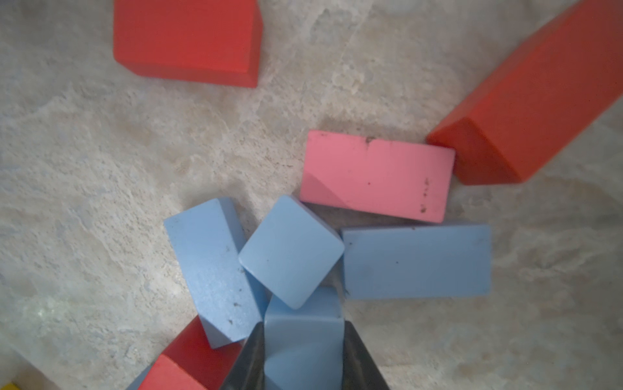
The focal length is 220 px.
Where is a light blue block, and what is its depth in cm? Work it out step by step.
Pixel: (293, 249)
Edges: (263, 285), (318, 217)
Size in pixels = √((318 − 263)² + (285 − 217)²) = 87 px
Physical size ≈ 3.2 cm
Distance = focal length × physical size / size in pixels = 220 × 3.2 / 87 = 8.1 cm
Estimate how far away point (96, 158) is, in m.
0.119
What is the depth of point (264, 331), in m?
0.082
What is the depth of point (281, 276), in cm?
8.5
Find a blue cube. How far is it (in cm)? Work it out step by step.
Pixel: (422, 260)
Edges: (343, 264), (491, 258)
Size in pixels = √((491 − 343)² + (264 − 258)²) = 148 px
Physical size ≈ 6.1 cm
Distance = focal length × physical size / size in pixels = 220 × 6.1 / 148 = 9.1 cm
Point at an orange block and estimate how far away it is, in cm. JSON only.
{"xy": [556, 83], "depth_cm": 7.3}
